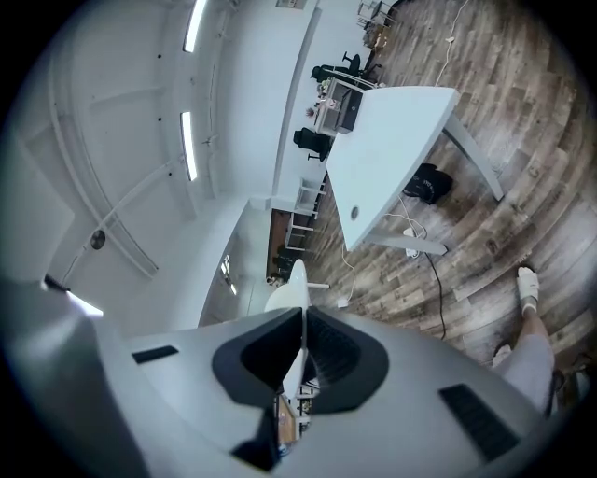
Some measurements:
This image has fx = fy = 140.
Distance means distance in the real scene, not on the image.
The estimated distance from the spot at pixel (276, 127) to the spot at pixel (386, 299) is 3.73 m.
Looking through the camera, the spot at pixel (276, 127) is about 2.69 m away.
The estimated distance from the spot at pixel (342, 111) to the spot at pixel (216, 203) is 3.89 m.
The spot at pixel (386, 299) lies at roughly 1.12 m from the camera.
